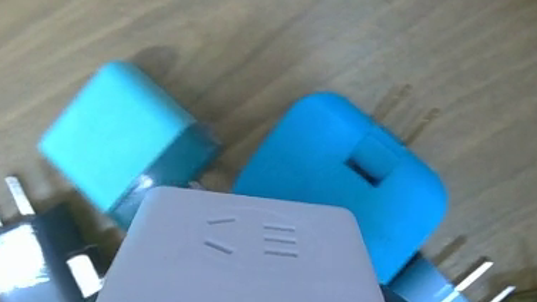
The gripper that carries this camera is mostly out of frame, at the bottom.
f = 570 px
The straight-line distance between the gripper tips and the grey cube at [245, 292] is 4.2 centimeters.
